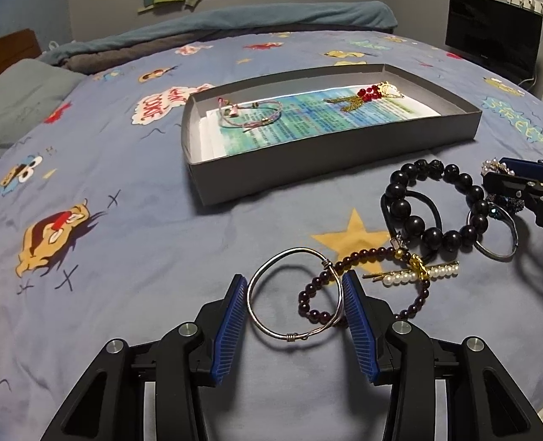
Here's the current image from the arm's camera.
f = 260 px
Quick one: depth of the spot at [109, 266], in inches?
5.7 in
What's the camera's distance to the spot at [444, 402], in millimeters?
79 mm
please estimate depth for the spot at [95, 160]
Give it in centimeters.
26.3 cm
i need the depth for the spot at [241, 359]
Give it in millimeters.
112 mm
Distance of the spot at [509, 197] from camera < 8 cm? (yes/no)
no
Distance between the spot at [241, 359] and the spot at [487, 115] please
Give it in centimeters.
43.5 cm
